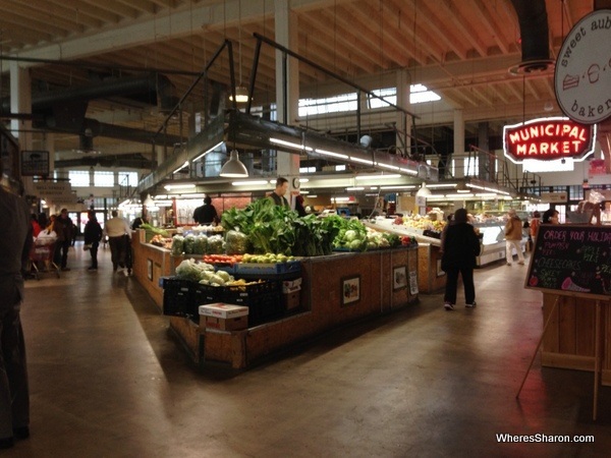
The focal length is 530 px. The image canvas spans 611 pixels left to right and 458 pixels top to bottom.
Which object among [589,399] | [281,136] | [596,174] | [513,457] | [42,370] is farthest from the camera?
[596,174]

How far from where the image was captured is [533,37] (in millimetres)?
7918

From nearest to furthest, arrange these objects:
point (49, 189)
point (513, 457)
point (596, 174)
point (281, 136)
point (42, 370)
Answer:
point (513, 457), point (42, 370), point (281, 136), point (49, 189), point (596, 174)

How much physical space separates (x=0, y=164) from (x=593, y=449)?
4569 millimetres

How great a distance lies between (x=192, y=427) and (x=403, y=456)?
155cm

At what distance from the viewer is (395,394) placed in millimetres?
4574

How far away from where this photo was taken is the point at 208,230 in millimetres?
9375

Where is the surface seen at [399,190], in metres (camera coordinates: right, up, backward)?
(2.95, 1.20, -16.53)

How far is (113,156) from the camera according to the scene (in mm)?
32719

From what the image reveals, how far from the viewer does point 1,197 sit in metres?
3.71

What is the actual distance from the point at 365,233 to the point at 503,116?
16581 mm

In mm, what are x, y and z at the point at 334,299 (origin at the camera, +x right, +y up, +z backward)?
(385, -939, -6992)

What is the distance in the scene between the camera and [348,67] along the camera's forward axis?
16375mm

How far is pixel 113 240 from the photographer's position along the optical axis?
47.9 feet

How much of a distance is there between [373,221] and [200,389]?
26.8 ft

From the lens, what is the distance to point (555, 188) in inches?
1203

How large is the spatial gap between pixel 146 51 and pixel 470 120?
548 inches

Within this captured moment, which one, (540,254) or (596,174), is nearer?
(540,254)

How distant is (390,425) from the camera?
12.8 ft

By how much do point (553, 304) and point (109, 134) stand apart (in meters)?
17.0

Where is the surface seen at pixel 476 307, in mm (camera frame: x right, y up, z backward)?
(2788, -1290, -8617)

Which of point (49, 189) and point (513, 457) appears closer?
point (513, 457)
